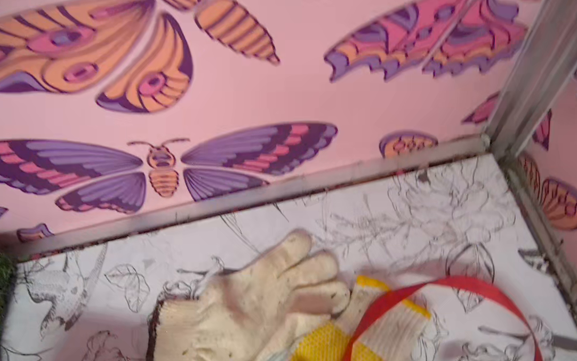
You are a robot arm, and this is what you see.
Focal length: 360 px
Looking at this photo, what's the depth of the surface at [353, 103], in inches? It's about 15.0 in away.
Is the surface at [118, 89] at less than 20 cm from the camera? No
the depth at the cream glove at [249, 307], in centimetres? It's 36.9 cm away.
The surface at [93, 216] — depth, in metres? The camera is 0.466 m from the surface at [93, 216].
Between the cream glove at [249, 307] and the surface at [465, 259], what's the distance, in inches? The distance is about 8.9 in.
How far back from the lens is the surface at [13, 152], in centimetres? Somewhere near 36.0 cm.
